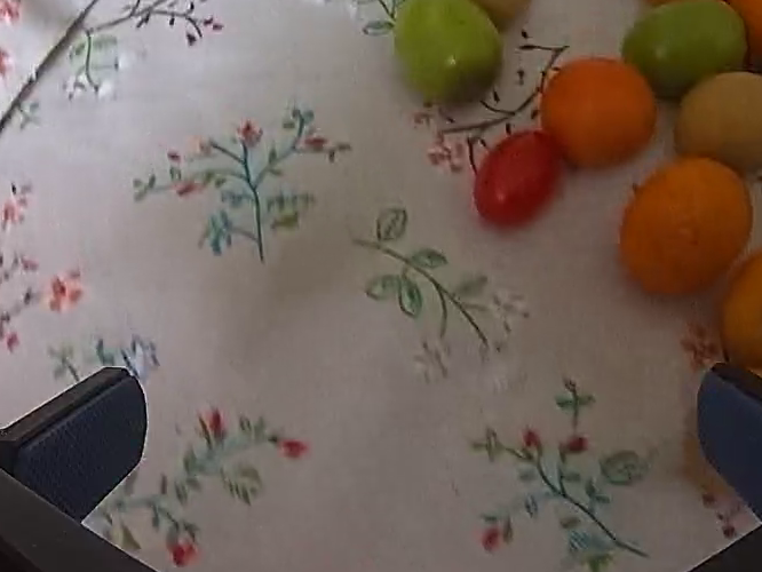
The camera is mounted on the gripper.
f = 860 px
Trimming the picture strip by strip from its top, does the yellowish fruit at (731, 118) survive longer than the orange at (687, 222)? no
Which way, right or left, is the wrong direction to pan the camera to centre the orange at (687, 222)? left
Sweeping a ruler's edge bottom-to-top across the picture, which object does it meet first, the yellowish fruit at (731, 118) or the orange at (687, 222)? the orange
